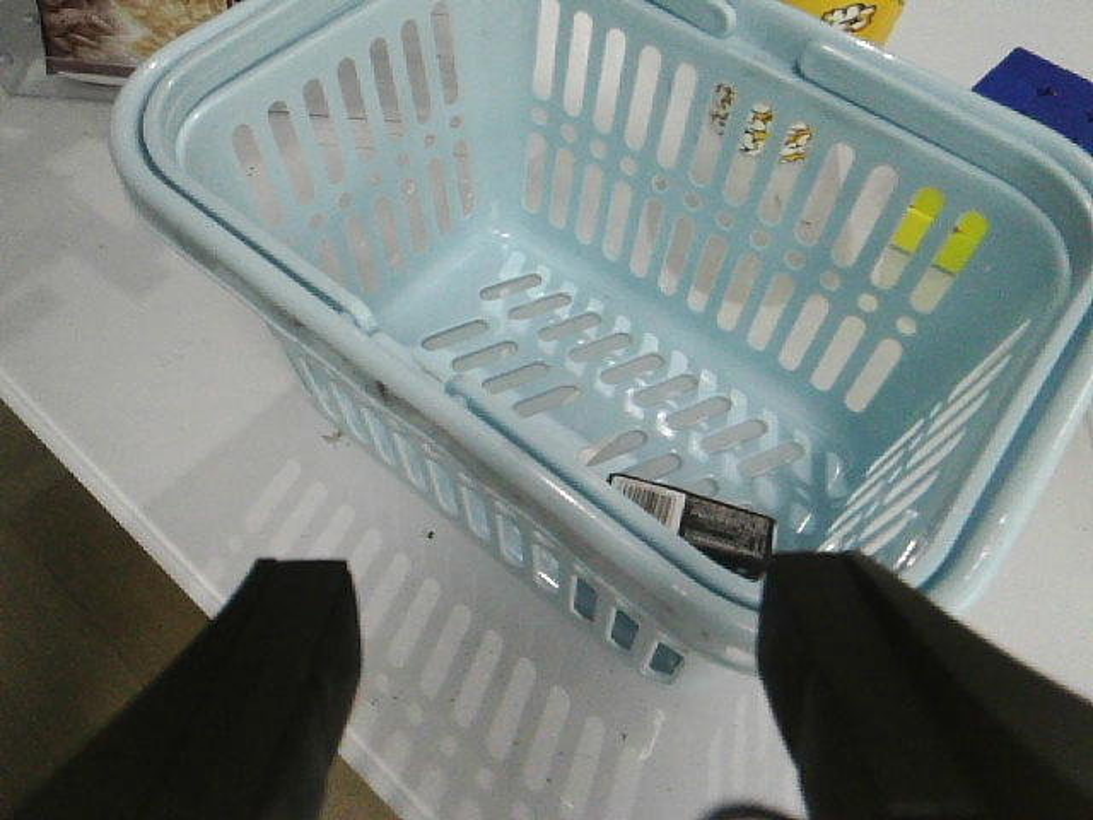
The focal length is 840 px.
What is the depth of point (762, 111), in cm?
35.8
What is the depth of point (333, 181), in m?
0.40
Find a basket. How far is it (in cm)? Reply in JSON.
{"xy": [695, 246], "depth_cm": 42.3}
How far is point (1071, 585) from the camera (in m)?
0.41
